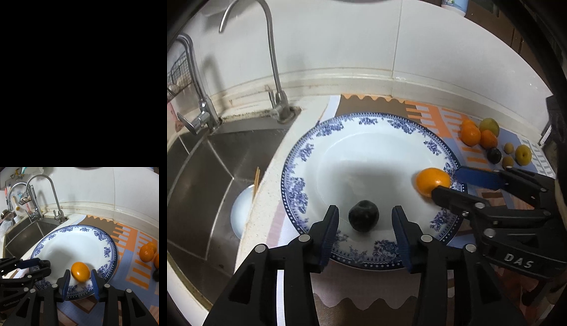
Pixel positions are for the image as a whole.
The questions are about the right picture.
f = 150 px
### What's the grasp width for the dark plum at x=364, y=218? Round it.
Somewhere near 3 centimetres.

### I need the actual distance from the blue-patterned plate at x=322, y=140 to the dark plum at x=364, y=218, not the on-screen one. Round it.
Somewhere around 12 centimetres.

